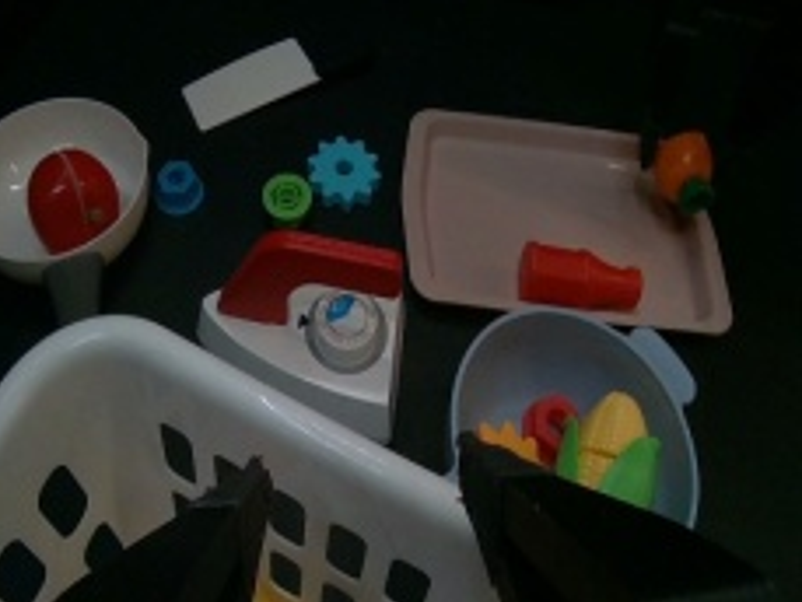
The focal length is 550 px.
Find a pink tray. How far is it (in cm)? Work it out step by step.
Location: (478, 190)
Edges: (404, 201), (717, 239)
Size in pixels = sqrt((717 - 404)^2 + (239 - 201)^2) = 315 px
Physical size ≈ 23.9 cm
Depth = focal length * physical size / size in pixels = 550 * 23.9 / 315 = 41.7 cm
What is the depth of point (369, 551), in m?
0.21
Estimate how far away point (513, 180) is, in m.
0.44
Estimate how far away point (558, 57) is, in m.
0.52
